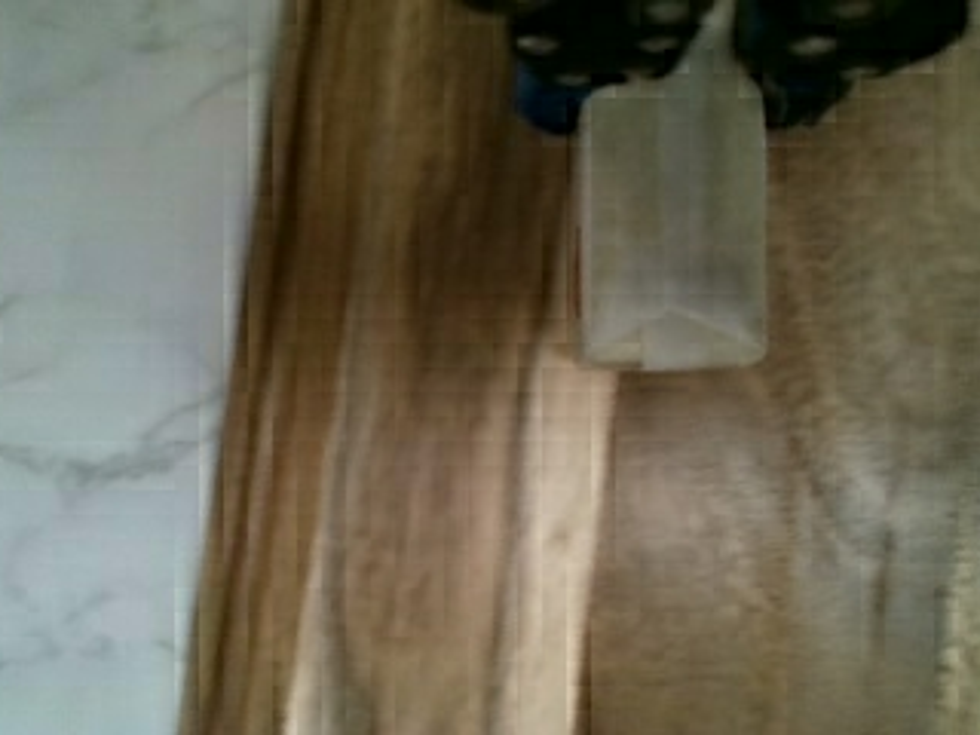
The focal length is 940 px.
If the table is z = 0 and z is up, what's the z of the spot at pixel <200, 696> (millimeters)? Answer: 0 mm.
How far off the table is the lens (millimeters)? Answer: 215 mm.
